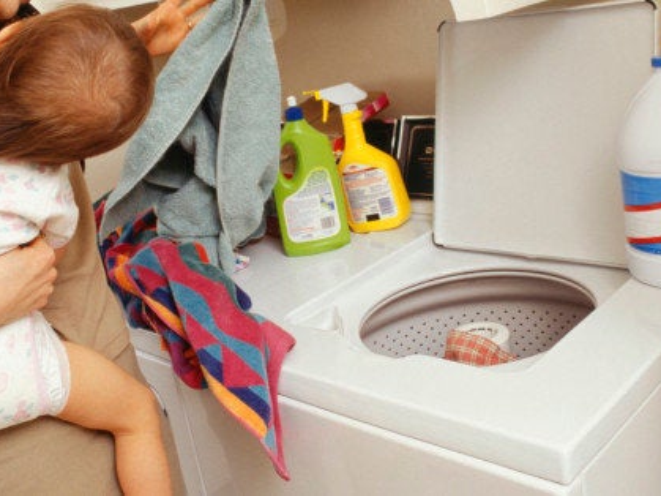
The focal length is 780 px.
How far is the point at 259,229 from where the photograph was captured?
2.05 meters

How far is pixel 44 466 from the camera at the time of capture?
1.37 m

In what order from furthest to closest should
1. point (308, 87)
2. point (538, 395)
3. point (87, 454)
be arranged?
point (308, 87) → point (87, 454) → point (538, 395)

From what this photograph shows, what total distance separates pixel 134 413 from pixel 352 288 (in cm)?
57

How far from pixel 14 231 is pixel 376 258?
2.93ft

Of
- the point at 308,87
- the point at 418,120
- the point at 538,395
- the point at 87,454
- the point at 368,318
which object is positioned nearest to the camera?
the point at 538,395

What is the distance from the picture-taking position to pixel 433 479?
1.24m

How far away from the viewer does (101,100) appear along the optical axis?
1205 mm

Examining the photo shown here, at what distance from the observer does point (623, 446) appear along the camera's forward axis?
1174 millimetres

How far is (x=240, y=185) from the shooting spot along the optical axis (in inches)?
69.9

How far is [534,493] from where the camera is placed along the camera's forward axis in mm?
1101

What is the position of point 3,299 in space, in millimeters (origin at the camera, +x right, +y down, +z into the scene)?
(-518, 81, 1210)

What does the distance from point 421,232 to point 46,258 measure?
3.30ft

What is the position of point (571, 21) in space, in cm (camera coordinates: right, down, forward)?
(50, -47, 165)

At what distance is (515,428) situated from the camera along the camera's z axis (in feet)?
3.68

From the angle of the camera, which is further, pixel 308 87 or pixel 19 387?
pixel 308 87

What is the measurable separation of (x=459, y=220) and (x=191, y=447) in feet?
2.78

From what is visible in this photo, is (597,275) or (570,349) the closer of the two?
(570,349)

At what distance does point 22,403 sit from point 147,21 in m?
0.78

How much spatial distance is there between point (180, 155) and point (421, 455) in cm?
97

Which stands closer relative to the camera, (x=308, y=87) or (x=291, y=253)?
(x=291, y=253)

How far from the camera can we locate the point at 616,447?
3.79ft

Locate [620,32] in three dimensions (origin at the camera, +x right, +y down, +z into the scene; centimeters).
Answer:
(58, -43, 159)
